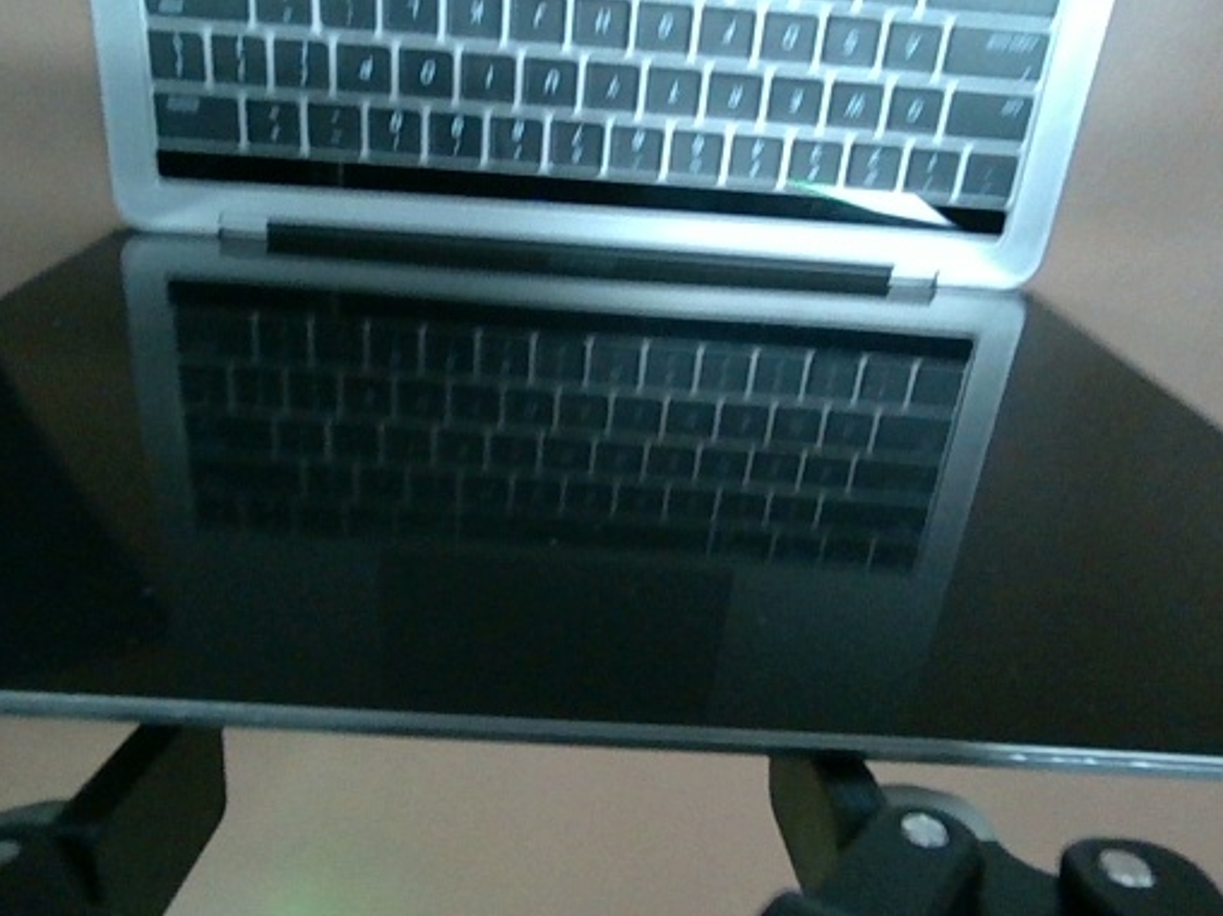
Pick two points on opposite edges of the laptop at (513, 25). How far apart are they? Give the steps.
Actual size: about 30.1 cm
Edges: (97, 25), (1104, 25)
Apparent size = 1104 - 97 = 1007 px
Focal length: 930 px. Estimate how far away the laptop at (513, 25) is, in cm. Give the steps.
Depth = focal length * actual size / apparent size = 930 * 30.1 / 1007 = 27.8 cm
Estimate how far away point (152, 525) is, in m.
0.158
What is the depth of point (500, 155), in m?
0.292
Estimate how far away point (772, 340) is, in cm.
25.9
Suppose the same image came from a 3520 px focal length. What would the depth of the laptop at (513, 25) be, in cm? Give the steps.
Depth = focal length * actual size / apparent size = 3520 * 30.1 / 1007 = 105.2 cm
